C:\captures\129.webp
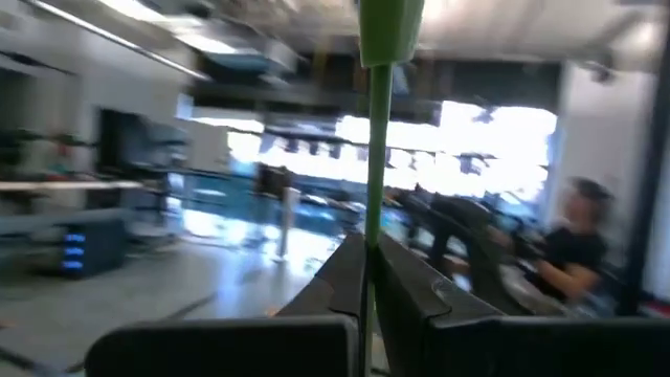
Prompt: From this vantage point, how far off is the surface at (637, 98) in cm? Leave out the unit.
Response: 325

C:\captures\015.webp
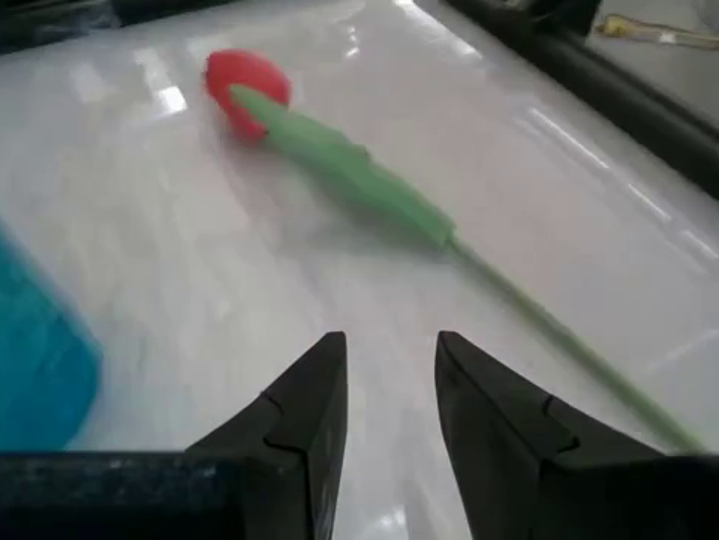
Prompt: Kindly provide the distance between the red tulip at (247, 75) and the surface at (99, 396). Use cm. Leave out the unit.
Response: 16

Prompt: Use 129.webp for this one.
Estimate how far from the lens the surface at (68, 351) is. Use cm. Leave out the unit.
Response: 187

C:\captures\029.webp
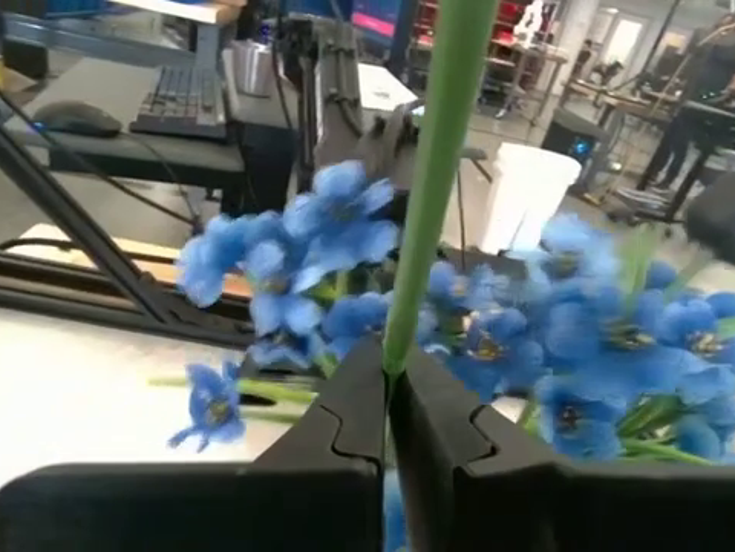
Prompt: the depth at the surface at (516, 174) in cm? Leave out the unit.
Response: 262

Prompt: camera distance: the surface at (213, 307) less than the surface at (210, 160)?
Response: Yep.

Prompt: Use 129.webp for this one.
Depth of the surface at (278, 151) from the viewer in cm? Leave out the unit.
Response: 446

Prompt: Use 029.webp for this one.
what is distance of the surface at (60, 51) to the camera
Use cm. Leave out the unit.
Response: 248

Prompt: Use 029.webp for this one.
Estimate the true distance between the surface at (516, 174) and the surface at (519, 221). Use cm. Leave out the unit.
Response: 27

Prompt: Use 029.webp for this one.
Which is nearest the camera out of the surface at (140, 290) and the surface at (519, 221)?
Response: surface at (140, 290)

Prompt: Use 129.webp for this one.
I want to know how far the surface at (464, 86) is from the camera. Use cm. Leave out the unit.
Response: 403

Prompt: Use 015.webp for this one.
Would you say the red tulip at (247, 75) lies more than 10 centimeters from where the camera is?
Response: Yep.

